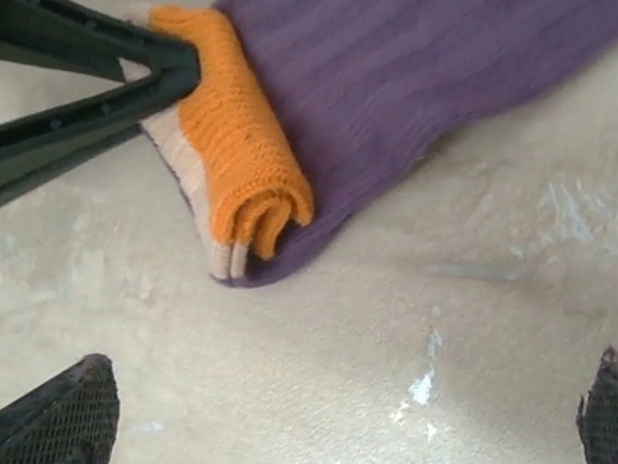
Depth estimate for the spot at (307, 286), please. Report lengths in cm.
About 17.5 cm.
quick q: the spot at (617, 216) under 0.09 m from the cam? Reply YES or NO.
NO.
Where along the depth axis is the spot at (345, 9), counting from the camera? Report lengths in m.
About 0.169 m.
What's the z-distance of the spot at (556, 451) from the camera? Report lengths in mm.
About 135 mm.
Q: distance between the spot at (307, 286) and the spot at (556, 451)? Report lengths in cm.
About 7.7 cm.
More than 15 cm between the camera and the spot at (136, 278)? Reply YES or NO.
YES.
